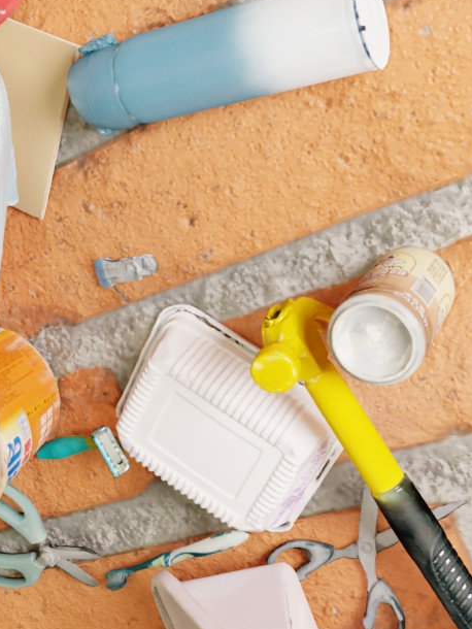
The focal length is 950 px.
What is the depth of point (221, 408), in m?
0.70
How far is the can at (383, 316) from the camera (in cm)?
60.4
